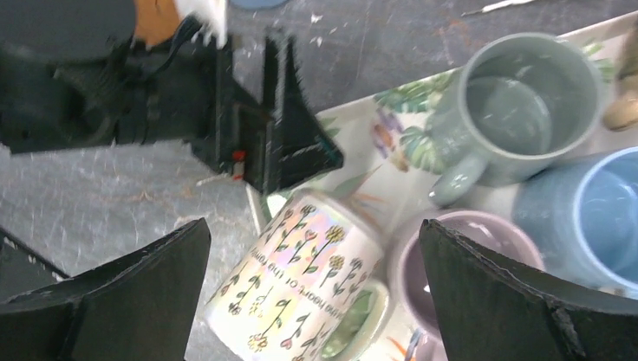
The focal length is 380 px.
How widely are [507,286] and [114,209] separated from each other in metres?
0.388

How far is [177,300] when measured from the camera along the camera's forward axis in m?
0.115

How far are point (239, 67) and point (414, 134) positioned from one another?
0.186 metres

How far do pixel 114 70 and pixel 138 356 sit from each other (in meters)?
0.119

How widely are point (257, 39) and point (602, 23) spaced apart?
31.9 centimetres

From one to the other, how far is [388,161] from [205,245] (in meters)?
0.229

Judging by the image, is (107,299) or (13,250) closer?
(107,299)

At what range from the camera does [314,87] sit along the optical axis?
0.366 m

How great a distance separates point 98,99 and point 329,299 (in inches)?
6.59

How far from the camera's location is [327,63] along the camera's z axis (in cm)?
36.7

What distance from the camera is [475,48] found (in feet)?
1.146

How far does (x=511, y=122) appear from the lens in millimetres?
307

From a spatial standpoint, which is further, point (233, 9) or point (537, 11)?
point (233, 9)

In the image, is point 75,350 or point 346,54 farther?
point 346,54

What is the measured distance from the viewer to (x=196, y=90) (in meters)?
0.225

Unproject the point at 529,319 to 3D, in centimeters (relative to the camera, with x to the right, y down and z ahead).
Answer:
(4.1, 2.7, 7.3)

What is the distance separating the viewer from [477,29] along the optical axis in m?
0.351

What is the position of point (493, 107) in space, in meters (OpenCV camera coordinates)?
(0.145, -0.060, 0.310)

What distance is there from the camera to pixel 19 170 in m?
0.399

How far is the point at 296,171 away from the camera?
10.08 inches

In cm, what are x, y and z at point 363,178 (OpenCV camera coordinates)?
(4.1, -0.1, 34.3)

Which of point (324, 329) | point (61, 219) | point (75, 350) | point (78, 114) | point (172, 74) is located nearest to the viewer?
point (75, 350)

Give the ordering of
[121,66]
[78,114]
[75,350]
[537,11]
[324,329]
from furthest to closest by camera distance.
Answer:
[537,11] > [324,329] > [78,114] > [121,66] > [75,350]
